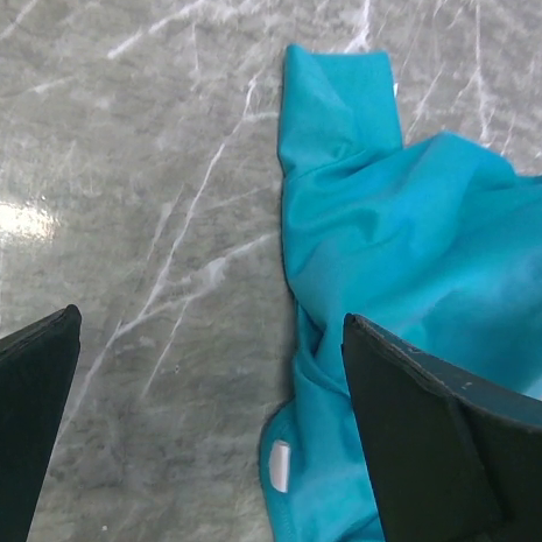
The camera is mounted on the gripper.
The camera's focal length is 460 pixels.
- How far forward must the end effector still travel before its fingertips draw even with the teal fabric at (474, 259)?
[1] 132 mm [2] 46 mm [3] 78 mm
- [3] 78 mm
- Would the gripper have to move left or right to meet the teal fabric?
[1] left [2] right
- [2] right
